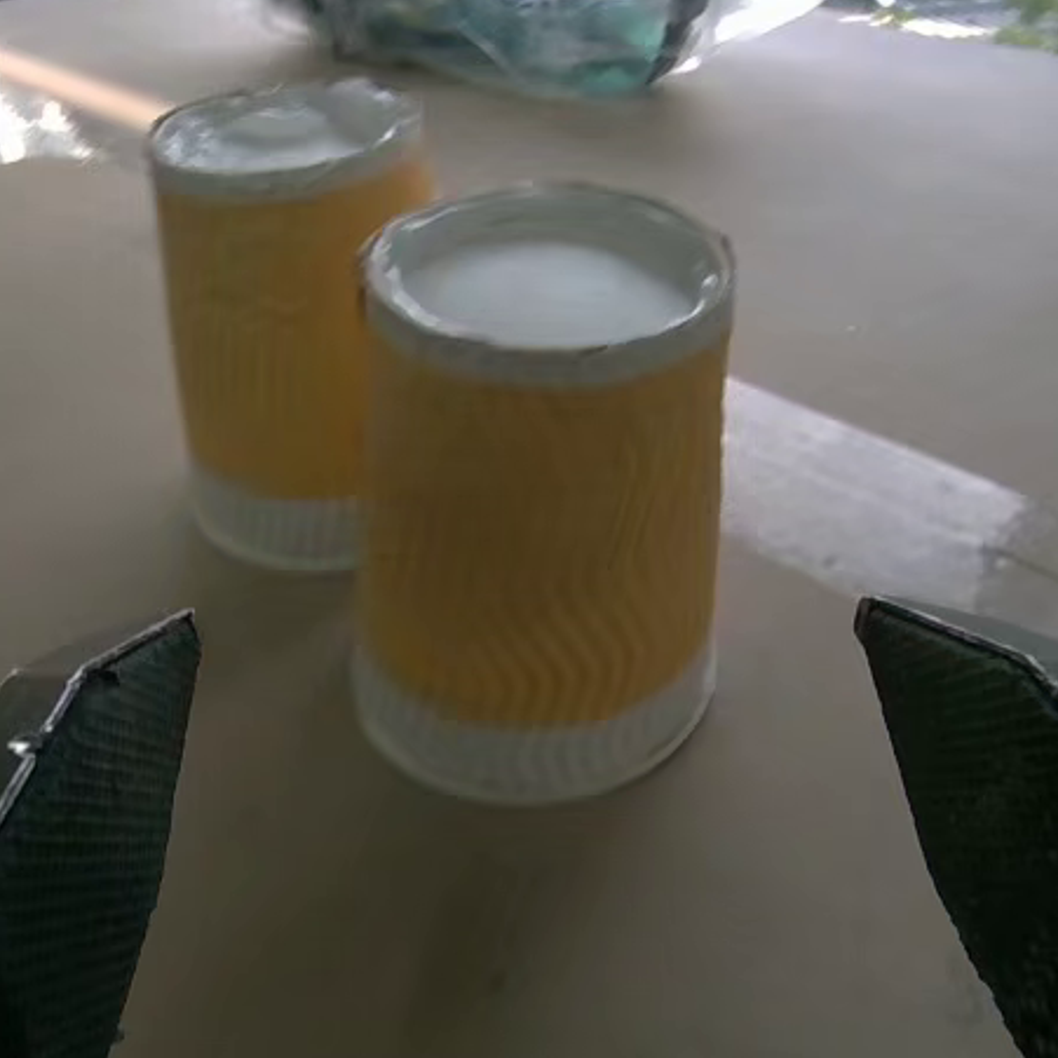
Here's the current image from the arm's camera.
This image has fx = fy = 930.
[request] In the real world, how wide is the paper cup at pixel (533, 662) (cm)? Round it.
[reply] 6 cm.
[request] Give me the longest visible dimension of the paper cup at pixel (533, 662). [cm] Round it.
[reply] 11 cm.
